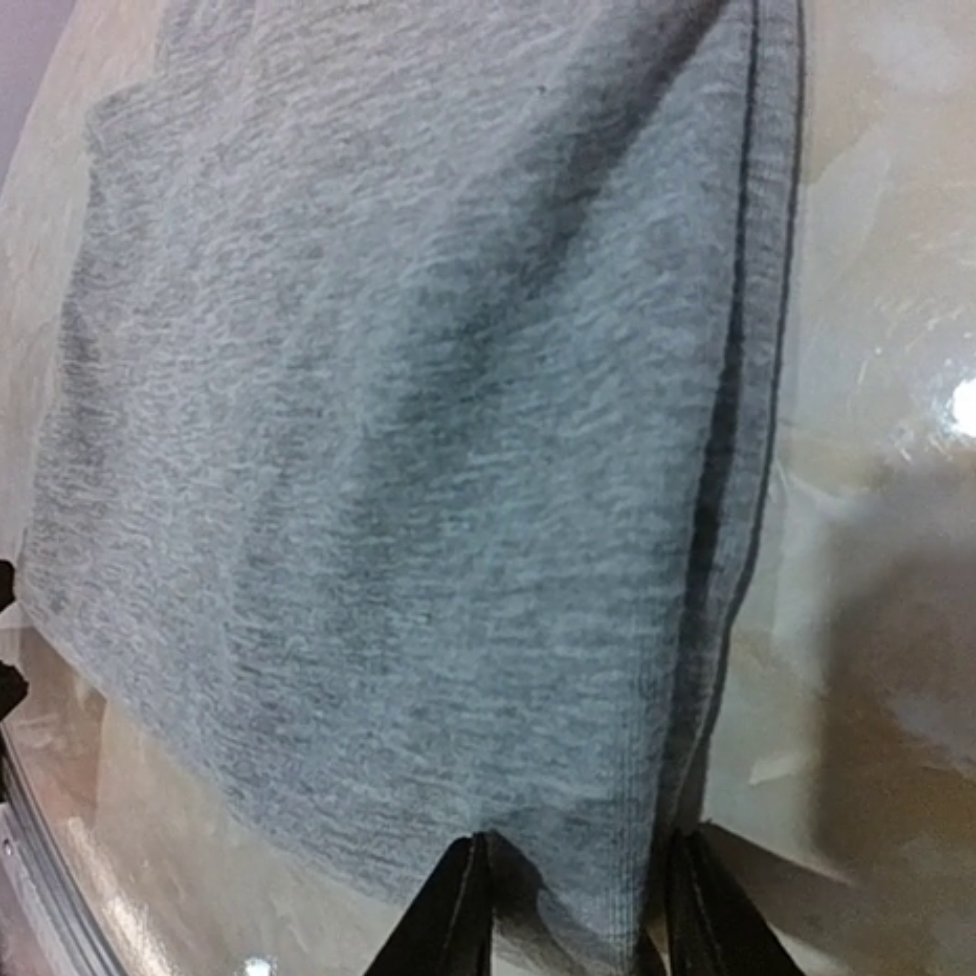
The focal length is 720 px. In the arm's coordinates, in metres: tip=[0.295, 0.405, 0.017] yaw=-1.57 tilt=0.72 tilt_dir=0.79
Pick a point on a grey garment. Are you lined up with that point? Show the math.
Grey garment: pixel (403, 461)
Spot straight below the gripper: (579, 868)
Offset right in the picture ≈ -0.026 m
Offset up in the picture ≈ 0.060 m
Picture right, in the arm's axes = (cos(yaw), sin(yaw)) = (cos(-1.57), sin(-1.57)) = (0.001, -1.000)
Picture up, in the arm's axes = (-sin(yaw), cos(yaw)) = (1.000, 0.001)
Move = offset right * picture right + offset up * picture up = -0.026 * (0.001, -1.000) + 0.060 * (1.000, 0.001) = (0.060, 0.026) m
Target = tip + move = (0.295, 0.405) + (0.060, 0.026) = (0.355, 0.431) m
Length of the move = sqrt(0.060^2 + 0.026^2) = 0.065 m
Lined up (within 0.02 m)? 0.065 >= 0.02, so no
